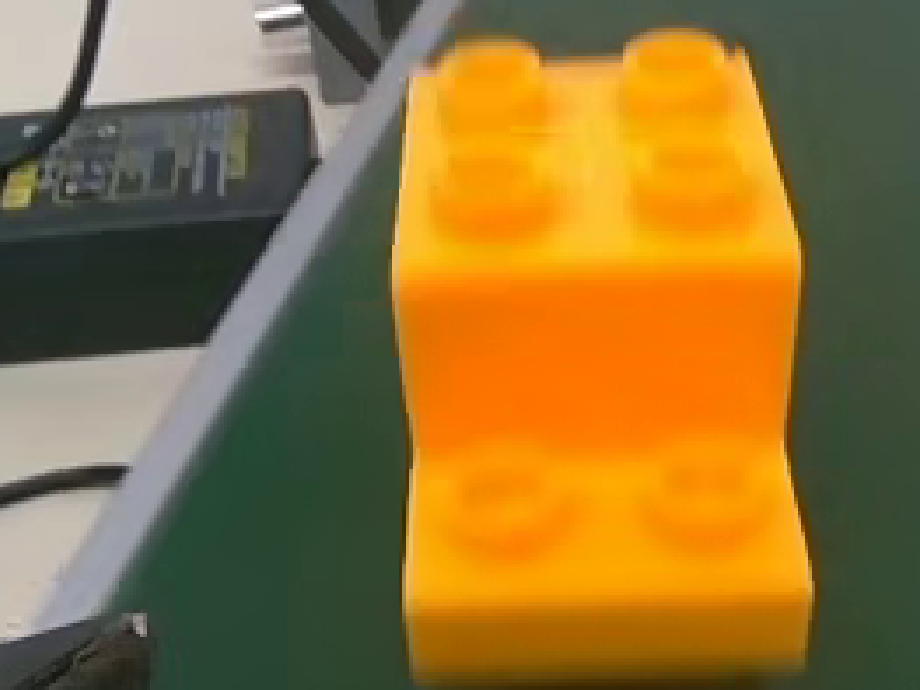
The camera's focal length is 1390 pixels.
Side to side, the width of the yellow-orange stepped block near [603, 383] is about 1.3 inches.
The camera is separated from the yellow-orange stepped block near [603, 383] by 4.7 inches.
